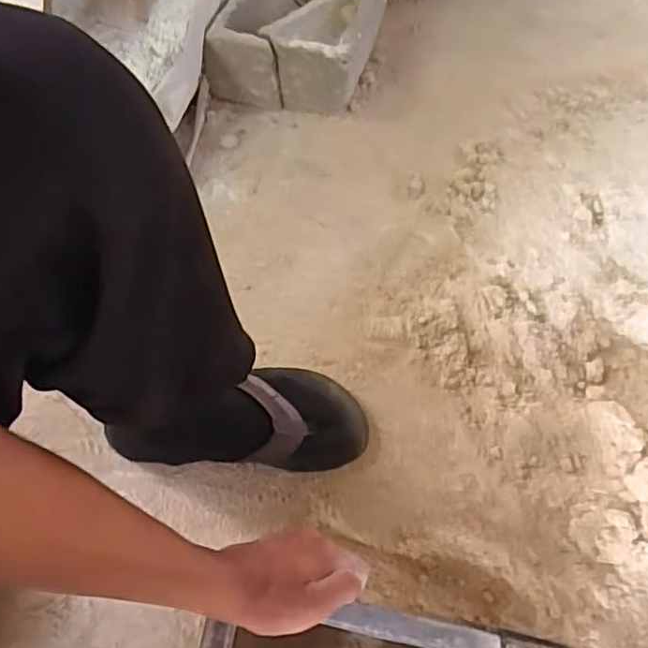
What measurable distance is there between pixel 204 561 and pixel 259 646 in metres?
0.155

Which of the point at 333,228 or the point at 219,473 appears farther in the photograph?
the point at 333,228

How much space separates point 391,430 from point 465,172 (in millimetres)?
334

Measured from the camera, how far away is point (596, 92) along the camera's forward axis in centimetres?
89.9

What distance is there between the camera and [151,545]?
36.7 cm

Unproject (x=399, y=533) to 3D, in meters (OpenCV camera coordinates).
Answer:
(0.070, 0.204, 0.629)

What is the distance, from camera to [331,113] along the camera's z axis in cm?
85.2

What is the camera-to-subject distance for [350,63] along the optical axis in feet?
2.591

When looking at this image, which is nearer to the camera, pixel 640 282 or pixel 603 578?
pixel 603 578

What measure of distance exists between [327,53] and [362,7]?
0.158 m

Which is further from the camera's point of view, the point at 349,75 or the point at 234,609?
the point at 349,75

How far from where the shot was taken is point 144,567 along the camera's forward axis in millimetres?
363

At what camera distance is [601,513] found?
61.9cm

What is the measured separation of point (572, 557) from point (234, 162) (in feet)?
1.974

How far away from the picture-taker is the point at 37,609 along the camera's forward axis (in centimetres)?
57.0

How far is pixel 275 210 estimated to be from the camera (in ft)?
2.605

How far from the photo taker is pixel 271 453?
603 millimetres

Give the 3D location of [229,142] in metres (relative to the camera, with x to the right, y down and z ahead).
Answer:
(-0.131, -0.246, 0.842)

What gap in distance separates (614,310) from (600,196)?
0.421 feet

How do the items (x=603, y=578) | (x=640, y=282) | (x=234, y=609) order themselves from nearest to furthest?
(x=234, y=609)
(x=603, y=578)
(x=640, y=282)

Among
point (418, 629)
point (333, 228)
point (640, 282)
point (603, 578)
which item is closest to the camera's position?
point (418, 629)

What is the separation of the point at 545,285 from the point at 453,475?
23.1cm

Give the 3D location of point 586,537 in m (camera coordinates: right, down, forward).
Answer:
(0.241, 0.199, 0.618)
